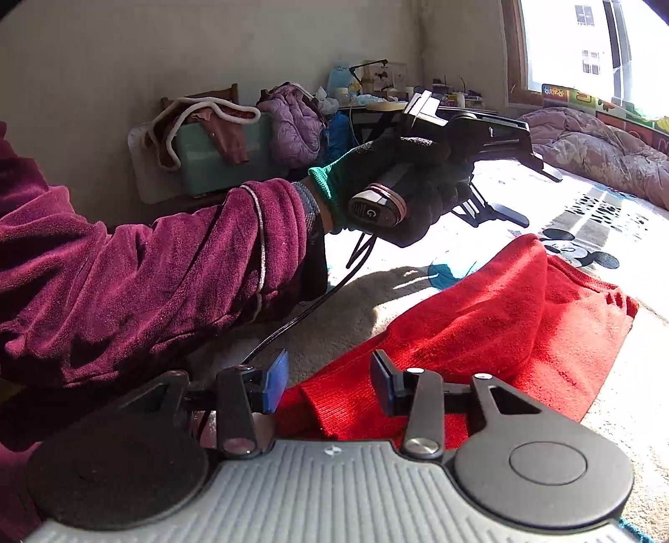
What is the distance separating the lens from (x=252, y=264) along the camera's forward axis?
0.243m

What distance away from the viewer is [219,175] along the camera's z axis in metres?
1.101

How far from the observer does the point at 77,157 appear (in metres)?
1.067

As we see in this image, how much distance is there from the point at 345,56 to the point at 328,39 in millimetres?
156

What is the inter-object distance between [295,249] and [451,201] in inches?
6.42

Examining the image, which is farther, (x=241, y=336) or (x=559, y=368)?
(x=241, y=336)

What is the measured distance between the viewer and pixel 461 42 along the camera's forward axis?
1460mm

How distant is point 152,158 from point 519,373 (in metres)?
1.472

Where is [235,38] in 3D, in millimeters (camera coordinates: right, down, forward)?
(-503, -1276, 1204)

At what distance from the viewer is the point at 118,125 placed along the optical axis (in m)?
1.123

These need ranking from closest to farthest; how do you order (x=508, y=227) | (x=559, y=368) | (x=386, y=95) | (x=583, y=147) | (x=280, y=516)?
(x=280, y=516), (x=559, y=368), (x=508, y=227), (x=583, y=147), (x=386, y=95)

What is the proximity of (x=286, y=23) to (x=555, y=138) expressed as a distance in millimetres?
1523

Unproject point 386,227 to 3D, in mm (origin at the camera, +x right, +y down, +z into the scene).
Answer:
(49, -50, 274)

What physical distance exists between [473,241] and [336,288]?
0.234 meters

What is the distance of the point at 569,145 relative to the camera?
971 millimetres

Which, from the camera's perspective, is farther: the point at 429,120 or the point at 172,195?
the point at 172,195

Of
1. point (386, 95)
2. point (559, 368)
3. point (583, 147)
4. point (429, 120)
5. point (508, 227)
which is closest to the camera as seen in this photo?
point (559, 368)

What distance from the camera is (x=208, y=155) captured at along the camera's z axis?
3.388ft

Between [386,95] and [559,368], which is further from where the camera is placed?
[386,95]

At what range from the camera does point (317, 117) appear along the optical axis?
1139 millimetres

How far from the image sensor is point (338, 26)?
1.413 metres

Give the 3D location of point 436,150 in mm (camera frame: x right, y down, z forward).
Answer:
(98, -123, 262)

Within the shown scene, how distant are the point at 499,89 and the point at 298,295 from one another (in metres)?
1.936
